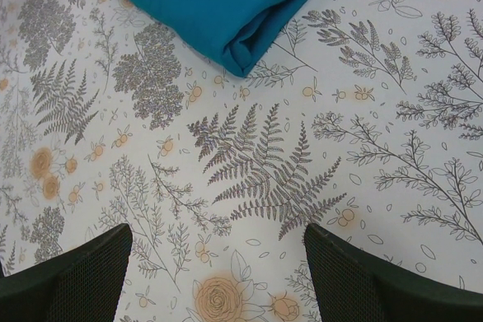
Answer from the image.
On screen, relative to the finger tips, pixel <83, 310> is lower.
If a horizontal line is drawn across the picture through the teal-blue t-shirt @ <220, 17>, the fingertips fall below it.
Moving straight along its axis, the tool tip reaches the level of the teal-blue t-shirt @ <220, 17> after 20.6 centimeters.
